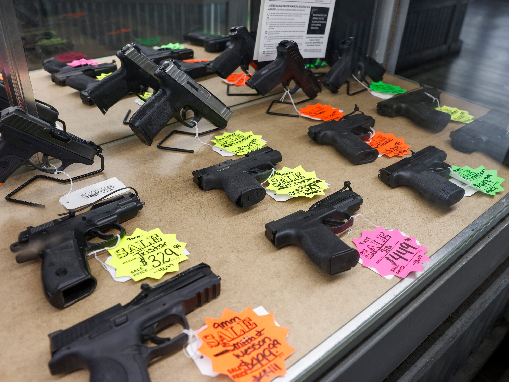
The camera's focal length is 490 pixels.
Guess how far the pistol grip at (66, 272) is from the lens.
about 17.0in
How far is the yellow starburst price tag at (147, 255) to the orange starburst price tag at (321, 112)?
about 16.8in
Let me check the distance from the pistol grip at (66, 272) to the pink starburst price tag at (390, 252).
about 12.3in
What's the depth of the yellow starburst price tag at (147, 255) in this frame?
about 18.9in
Is pixel (122, 246) in front of the orange starburst price tag at (321, 112), as seen from the camera? Return a boolean.
true
I want to know how far the pink starburst price tag at (390, 252) is from the camera.
about 19.5in
How far does the camera sit from pixel (104, 257)?
about 19.0in
